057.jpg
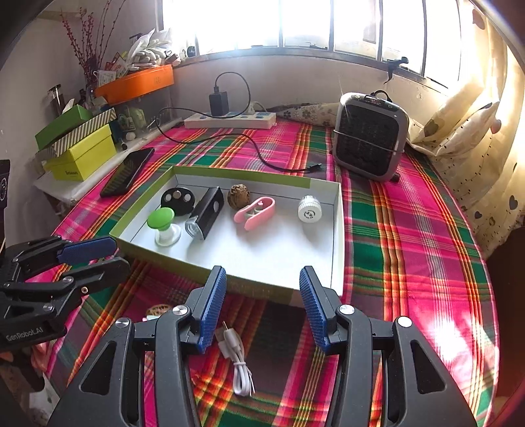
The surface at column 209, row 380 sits 0.117 m from the camera.
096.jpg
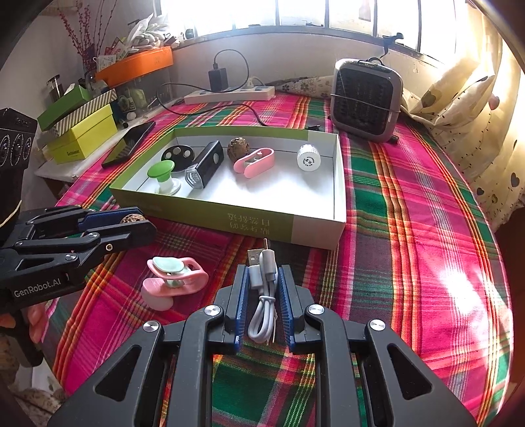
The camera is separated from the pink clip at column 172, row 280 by 0.113 m.
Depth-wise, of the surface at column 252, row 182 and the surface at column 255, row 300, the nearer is the surface at column 255, row 300.
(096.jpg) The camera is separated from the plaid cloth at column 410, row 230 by 0.164 m.
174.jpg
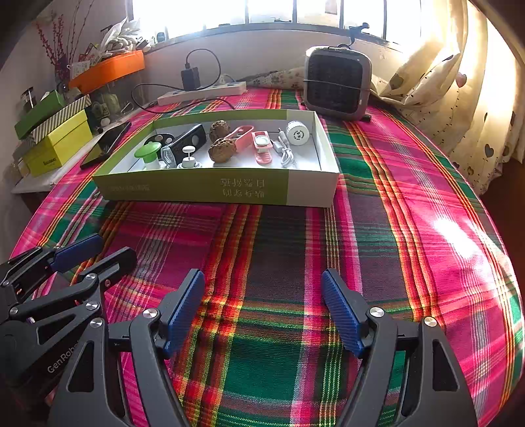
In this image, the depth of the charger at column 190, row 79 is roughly 0.430 m.
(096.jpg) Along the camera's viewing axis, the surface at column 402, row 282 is 0.131 m out.
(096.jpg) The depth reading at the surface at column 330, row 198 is 0.195 m.
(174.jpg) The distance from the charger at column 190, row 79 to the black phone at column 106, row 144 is 0.297 m.
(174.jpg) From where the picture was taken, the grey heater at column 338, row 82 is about 0.258 m away.
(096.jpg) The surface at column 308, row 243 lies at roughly 0.157 m from the camera.
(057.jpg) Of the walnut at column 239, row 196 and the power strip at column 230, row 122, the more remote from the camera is the power strip.
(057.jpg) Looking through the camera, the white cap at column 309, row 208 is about 0.215 m away.
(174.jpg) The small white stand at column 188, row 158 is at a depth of 0.185 m.
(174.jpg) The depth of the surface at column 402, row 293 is 0.107 m.
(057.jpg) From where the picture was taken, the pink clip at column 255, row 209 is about 0.233 m away.
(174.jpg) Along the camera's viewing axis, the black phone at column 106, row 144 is 0.287 m out.
